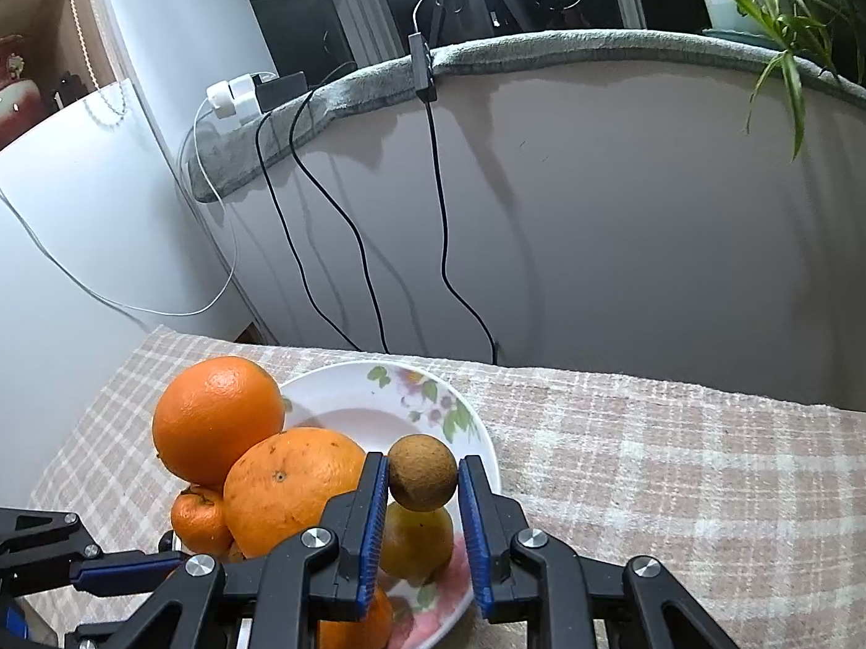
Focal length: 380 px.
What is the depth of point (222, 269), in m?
0.589
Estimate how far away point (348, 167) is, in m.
0.366
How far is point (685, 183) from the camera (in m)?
0.232
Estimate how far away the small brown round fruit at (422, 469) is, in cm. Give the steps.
Physical span ≈ 2.6 cm
Endpoints: (421, 434), (424, 511)
Span in pixels = √((424 - 421)² + (511 - 434)²) = 77 px
Depth = focal length × physical span / span in pixels = 380 × 2.6 / 77 = 12.8 cm
